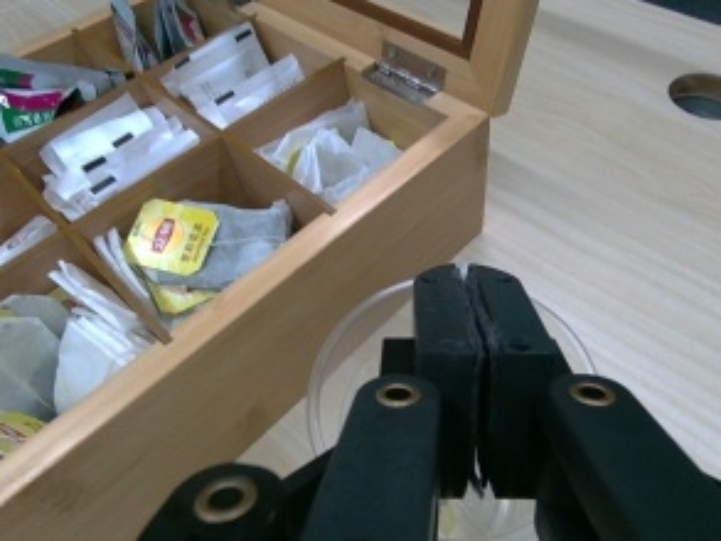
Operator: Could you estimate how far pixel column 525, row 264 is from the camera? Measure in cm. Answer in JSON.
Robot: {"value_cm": 26.1}
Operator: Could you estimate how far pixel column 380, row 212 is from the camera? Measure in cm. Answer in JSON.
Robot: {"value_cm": 20.0}
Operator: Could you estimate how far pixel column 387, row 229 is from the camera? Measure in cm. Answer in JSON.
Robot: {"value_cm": 21.0}
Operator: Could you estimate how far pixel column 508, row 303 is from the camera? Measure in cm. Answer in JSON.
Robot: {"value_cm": 8.9}
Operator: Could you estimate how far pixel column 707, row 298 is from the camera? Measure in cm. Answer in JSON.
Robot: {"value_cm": 23.4}
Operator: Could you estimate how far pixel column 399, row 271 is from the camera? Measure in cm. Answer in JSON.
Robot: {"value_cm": 23.7}
